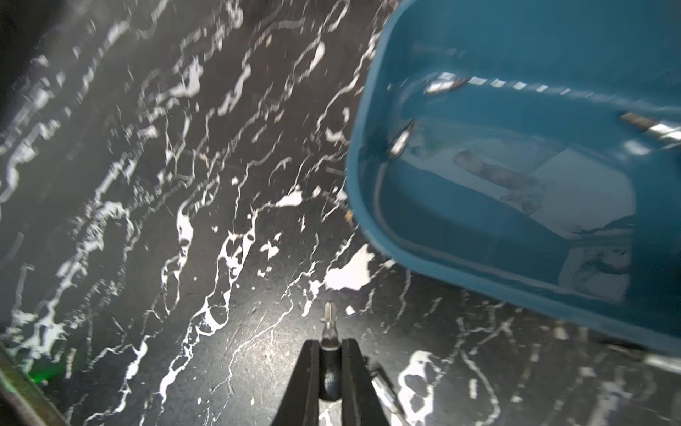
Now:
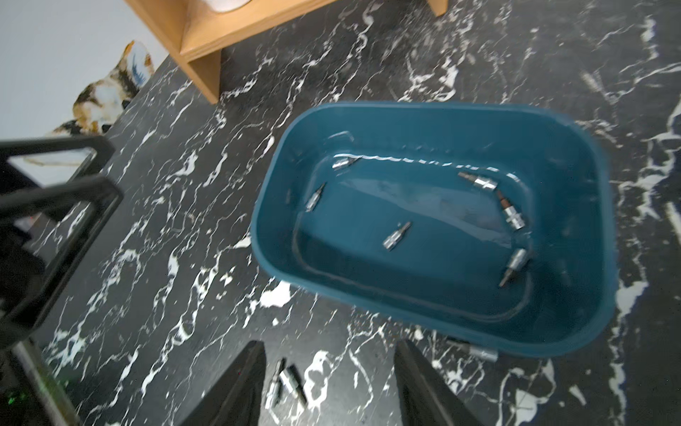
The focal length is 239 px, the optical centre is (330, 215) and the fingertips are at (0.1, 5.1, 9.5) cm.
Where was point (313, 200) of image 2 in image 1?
[400, 141]
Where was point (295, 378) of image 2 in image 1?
[387, 384]
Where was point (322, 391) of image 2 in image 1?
[425, 401]
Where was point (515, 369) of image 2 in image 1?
out of view
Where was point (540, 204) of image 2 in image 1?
out of view
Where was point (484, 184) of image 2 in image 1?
[668, 132]
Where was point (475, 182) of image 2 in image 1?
[650, 129]
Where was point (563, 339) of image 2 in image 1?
out of view
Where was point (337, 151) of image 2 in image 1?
[432, 68]
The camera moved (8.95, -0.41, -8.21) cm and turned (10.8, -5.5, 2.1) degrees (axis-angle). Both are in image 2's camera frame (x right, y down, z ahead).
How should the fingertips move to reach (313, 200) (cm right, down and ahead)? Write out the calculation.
Match in image 1: (400, 141)
Lens distortion: small
With the camera's turn undone = (400, 141) rotated by (-10.8, 5.5, -2.1) degrees = (420, 184)
Parallax in x = 420 − 313 = 107 px
Pixels from centre = 420 − 330 = 90 px
Depth = (focal length × move right − pixels from centre × move ahead) ÷ parallax = (239 × 8.95 − 90 × (-8.21)) ÷ 107 = (2139.05 − (-738.9)) ÷ 107 = 2877.95 ÷ 107 = 26.9 cm
Right of the camera = (x − centre x) × depth ÷ focal length = (313 − 330) × 26.9 ÷ 239 = -1.9 cm
Down from the camera = (y − centre y) × depth ÷ focal length = (200 − 215) × 26.9 ÷ 239 = -1.7 cm
From the fingertips = (right, down, depth) − fingertips = (-1.9, -1.7, 26.9) − (0.1, 5.1, 9.5) = (-2.0, -6.8, 17.4) cm
Between the fingers? no
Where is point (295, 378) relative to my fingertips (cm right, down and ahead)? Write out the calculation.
Match in image 1: (387, 384)
Lens distortion: small
With the camera's turn undone = (387, 384) rotated by (-10.8, 5.5, -2.1) degrees = (433, 467)
Parallax in x = 433 − 295 = 138 px
Pixels from centre = 433 − 330 = 103 px
Depth = (focal length × move right − pixels from centre × move ahead) ÷ parallax = (239 × 8.95 − 103 × (-8.21)) ÷ 138 = (2139.05 − (-845.63)) ÷ 138 = 2984.68 ÷ 138 = 21.6 cm
Right of the camera ≈ -3.1 cm
Down from the camera ≈ 13.7 cm
From the fingertips = (right, down, depth) − fingertips = (-3.1, 13.7, 21.6) − (0.1, 5.1, 9.5) = (-3.2, 8.6, 12.1) cm
Between the fingers? no
